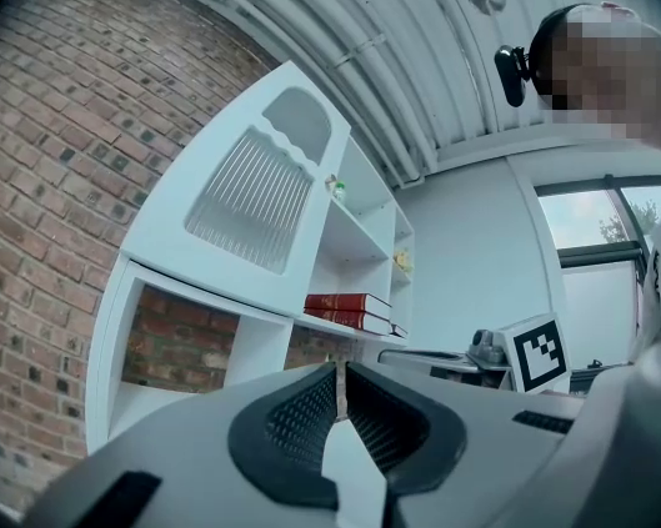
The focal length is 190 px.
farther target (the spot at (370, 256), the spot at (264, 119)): spot at (370, 256)
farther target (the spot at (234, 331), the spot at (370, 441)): spot at (234, 331)
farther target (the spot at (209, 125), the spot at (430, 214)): spot at (430, 214)
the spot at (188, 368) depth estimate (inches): 16.1
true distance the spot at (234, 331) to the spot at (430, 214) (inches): 59.3
